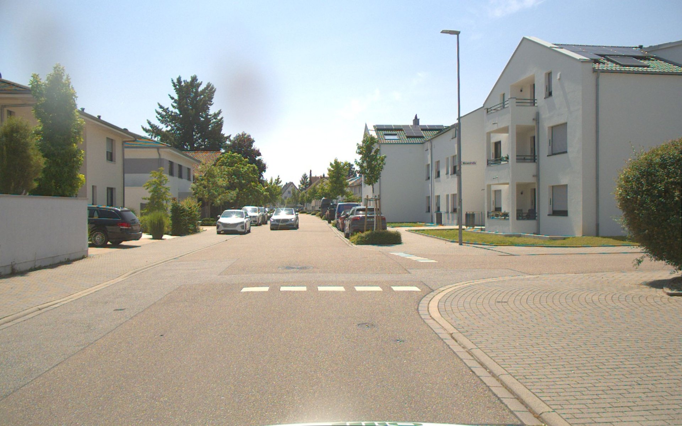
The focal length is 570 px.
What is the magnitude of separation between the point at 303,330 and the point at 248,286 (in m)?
4.01

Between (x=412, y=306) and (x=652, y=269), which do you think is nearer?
(x=412, y=306)

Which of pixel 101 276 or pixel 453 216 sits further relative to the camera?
pixel 453 216

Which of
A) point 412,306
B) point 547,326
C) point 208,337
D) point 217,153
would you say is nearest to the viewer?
point 208,337

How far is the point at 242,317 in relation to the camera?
787 cm

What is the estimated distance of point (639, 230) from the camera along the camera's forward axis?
11.1 metres

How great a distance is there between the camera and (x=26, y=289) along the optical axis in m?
11.2

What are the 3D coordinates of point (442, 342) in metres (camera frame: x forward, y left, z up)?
(6.59, -1.10, -1.46)

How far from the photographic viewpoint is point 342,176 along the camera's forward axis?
161 ft

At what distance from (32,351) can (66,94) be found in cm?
1294

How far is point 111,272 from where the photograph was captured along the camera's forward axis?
547 inches

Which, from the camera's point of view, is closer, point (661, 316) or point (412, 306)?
point (661, 316)

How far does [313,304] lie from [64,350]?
364cm

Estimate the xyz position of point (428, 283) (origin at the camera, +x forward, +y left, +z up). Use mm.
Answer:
(11304, -1622, -1395)

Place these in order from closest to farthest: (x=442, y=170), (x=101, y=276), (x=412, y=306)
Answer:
(x=412, y=306)
(x=101, y=276)
(x=442, y=170)

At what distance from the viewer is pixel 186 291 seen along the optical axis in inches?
415

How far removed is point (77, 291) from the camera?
1098 centimetres

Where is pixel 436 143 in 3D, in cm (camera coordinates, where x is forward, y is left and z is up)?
(4994, -783, 545)

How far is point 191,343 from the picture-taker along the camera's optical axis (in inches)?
256

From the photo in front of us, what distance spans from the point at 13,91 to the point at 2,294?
626 inches

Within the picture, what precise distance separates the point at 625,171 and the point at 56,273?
12.7 meters

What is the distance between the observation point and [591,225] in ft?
86.2

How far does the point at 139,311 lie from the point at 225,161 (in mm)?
64659
